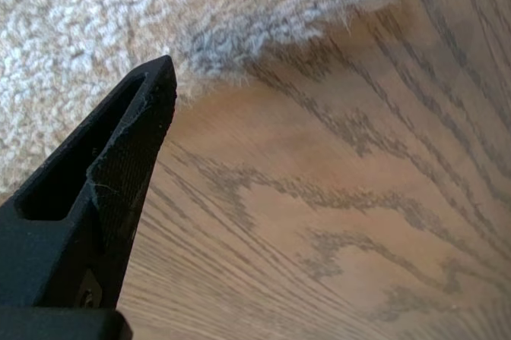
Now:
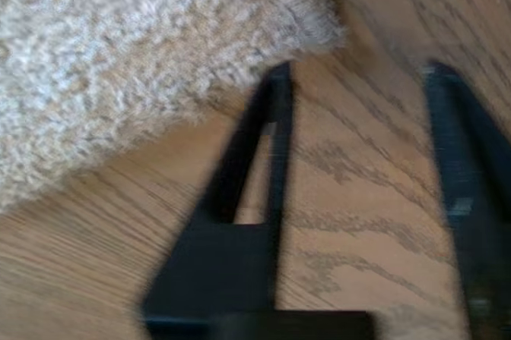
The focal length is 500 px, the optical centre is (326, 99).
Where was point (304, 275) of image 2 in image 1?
[308, 258]
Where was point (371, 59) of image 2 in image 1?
[413, 21]
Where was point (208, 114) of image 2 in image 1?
[250, 78]
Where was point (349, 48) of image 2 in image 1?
[398, 6]
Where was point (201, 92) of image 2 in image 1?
[254, 50]
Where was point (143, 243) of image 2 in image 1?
[150, 227]
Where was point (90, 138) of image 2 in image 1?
hidden
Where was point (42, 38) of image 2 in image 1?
out of view
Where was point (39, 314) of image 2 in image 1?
hidden
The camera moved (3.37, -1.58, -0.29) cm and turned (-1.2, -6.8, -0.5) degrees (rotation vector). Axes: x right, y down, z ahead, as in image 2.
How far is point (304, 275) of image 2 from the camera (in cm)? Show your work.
In image 1: (308, 258)
Lens distortion: small
Without the rotation = (308, 258) rotated by (1.2, 6.8, 0.5) degrees = (366, 247)
Shift in x = 366 - 304 = 62 px
Pixels from centre = 366 - 326 = 40 px
Depth = (focal length * move right - pixels from centre * move ahead) / shift = (500 * 3.37 - 40 * (-0.29)) / 62 = (1685 - (-11.6)) / 62 = 1696.6 / 62 = 27.4 cm
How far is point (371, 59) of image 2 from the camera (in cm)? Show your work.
In image 1: (413, 21)
Lens distortion: small
Without the rotation = (413, 21) rotated by (1.2, 6.8, 0.5) degrees = (477, 9)
Shift in x = 477 - 371 = 106 px
Pixels from centre = 477 - 326 = 151 px
Depth = (focal length * move right - pixels from centre * move ahead) / shift = (500 * 3.37 - 151 * (-0.29)) / 106 = (1685 - (-43.79)) / 106 = 1728.79 / 106 = 16.3 cm
